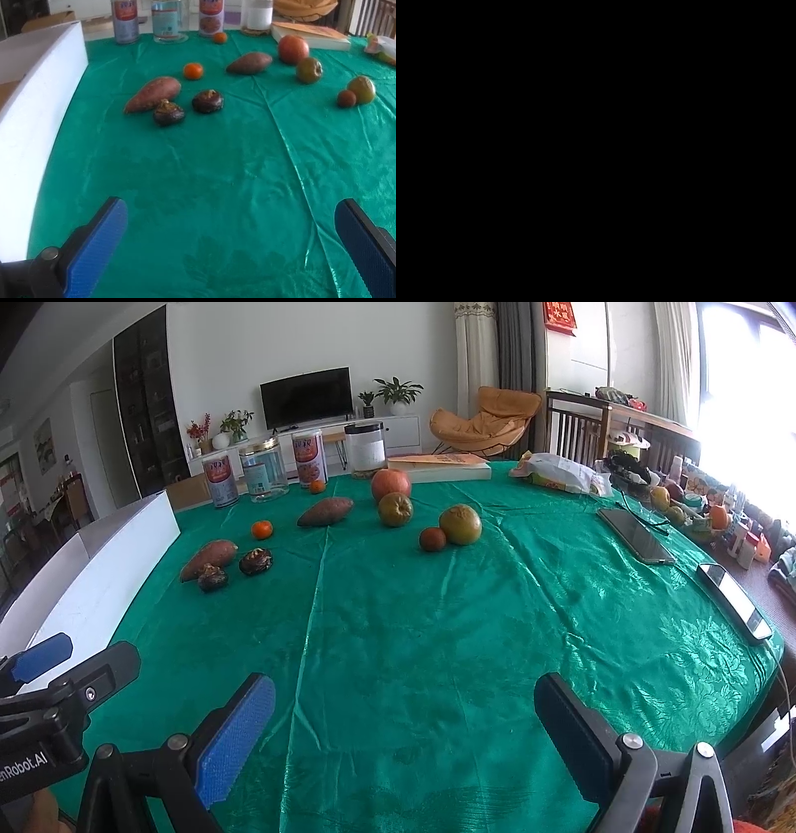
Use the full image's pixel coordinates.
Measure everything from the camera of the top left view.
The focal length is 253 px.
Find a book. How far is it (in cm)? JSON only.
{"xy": [311, 35], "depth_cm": 59.0}
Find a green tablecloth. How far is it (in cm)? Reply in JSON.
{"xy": [233, 184], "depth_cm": 26.0}
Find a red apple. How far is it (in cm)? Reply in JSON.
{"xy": [293, 49], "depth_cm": 47.1}
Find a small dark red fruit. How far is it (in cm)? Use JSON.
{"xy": [347, 98], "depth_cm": 37.3}
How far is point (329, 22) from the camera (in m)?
2.40
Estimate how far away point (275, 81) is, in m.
0.44
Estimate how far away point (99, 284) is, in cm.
16.1
